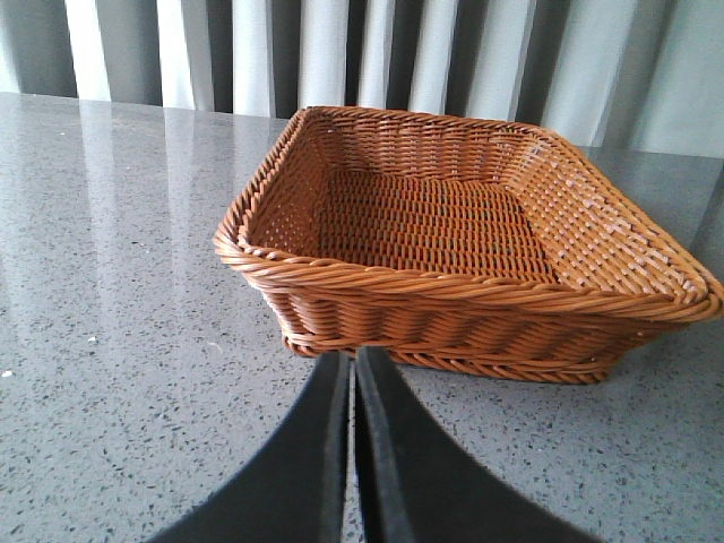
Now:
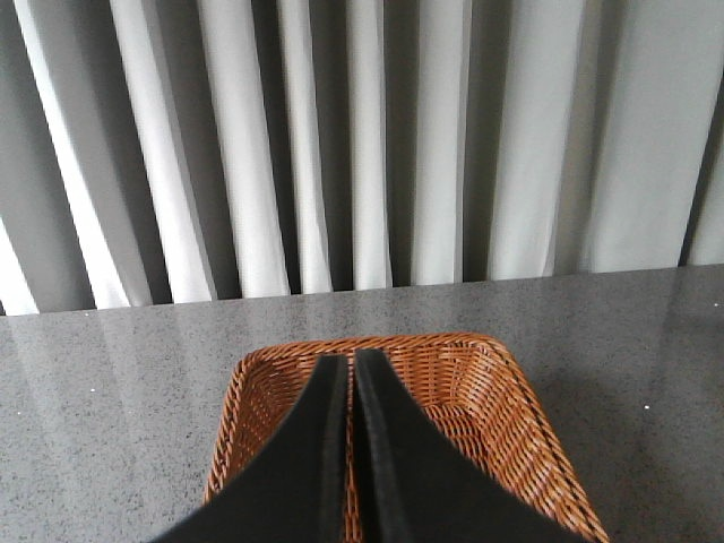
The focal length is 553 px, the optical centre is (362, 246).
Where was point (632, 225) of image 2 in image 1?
[689, 105]
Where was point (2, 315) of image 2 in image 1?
[76, 97]
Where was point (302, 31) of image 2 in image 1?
out of view
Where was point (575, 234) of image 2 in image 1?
[630, 111]
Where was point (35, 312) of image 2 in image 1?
[107, 100]
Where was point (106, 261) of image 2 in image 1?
[181, 55]
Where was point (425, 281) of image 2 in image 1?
hidden
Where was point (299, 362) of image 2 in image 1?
[356, 124]
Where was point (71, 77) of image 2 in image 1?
out of view
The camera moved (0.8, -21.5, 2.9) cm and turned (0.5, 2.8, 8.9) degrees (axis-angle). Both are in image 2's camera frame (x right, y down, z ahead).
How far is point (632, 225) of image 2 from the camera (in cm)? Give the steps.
Match in image 1: (689, 105)
Lens distortion: small
Without the rotation = (689, 105) rotated by (-0.5, -2.8, -8.9) degrees = (629, 68)
Parallax in y = 68 - 225 = -157 px
Pixels from centre = 68 - 246 = -178 px
Depth = (focal length × move down - pixels from centre × move ahead) / parallax = (553 × (-21.5) - (-178) × 2.9) / (-157) = (-11889.5 - (-516.2)) / (-157) = -11373.3 / (-157) = 72.4 cm
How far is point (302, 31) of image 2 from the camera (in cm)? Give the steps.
Match in image 1: out of view, so can't triangulate
Depth ≈ 59.3 cm
